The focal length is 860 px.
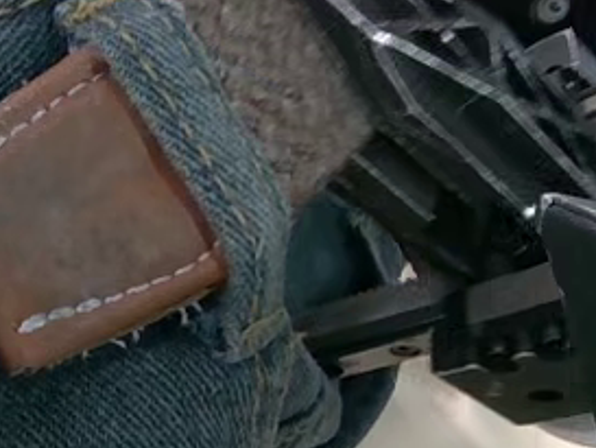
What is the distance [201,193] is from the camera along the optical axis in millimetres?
100

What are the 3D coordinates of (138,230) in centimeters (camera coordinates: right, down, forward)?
(-1.9, 0.1, 10.0)

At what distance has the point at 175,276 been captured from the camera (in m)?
0.10

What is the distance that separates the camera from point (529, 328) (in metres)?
0.14

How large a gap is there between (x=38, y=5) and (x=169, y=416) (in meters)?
0.05

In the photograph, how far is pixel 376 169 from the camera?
0.13 metres

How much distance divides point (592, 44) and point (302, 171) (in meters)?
0.11

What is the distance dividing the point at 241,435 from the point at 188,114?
4.3cm

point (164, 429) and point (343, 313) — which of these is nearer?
point (164, 429)

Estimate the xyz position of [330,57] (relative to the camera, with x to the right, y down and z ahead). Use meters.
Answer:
(0.004, -0.023, 0.117)

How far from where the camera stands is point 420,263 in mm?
161

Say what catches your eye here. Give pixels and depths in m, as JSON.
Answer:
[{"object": "leather-tipped braided brown belt", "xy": [64, 217], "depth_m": 0.097}]

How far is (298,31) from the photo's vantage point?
115 millimetres

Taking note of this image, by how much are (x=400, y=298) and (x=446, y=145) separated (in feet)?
0.17

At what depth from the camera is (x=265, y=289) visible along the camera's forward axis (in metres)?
0.11

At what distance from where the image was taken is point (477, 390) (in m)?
0.16

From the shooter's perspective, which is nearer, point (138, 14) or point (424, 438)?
point (138, 14)
